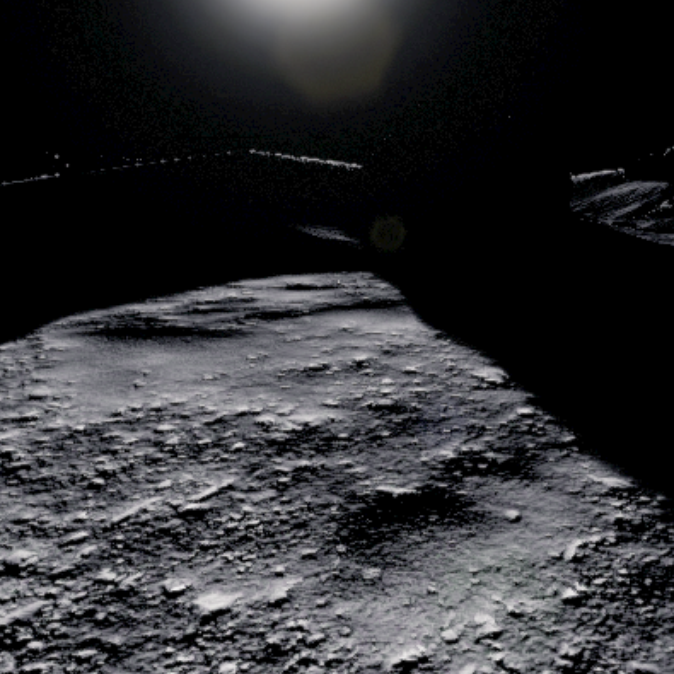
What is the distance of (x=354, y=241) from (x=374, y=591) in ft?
22.6

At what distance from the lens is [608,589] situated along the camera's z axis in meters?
1.34

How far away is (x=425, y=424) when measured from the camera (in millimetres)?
2347

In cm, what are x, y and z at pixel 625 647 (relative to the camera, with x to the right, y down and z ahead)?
(65, 69, 117)

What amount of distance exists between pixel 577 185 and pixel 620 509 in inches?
3074

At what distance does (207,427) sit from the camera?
245 cm

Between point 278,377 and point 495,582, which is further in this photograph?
point 278,377

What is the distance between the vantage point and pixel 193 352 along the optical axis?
139 inches

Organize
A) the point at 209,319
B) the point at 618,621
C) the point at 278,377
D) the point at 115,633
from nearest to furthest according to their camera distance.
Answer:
the point at 618,621, the point at 115,633, the point at 278,377, the point at 209,319

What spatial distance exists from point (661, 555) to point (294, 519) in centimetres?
107

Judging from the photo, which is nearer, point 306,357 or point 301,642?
point 301,642

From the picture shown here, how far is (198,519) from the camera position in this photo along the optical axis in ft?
5.89

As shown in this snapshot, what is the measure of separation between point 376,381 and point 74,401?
4.76 feet

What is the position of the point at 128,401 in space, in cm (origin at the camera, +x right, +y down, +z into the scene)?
(-97, 31, 278)

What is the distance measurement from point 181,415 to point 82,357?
1.28m

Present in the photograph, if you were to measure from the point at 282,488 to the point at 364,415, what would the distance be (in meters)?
0.65

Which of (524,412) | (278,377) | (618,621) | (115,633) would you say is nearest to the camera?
(618,621)

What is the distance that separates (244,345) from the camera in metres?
3.64

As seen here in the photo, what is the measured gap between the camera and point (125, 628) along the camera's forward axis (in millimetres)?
1390

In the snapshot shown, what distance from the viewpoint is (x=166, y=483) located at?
2.02 m

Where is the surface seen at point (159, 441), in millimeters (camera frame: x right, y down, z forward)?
(-697, 420, 2350)

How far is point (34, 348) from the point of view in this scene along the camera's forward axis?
3780mm

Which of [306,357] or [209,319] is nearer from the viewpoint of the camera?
[306,357]
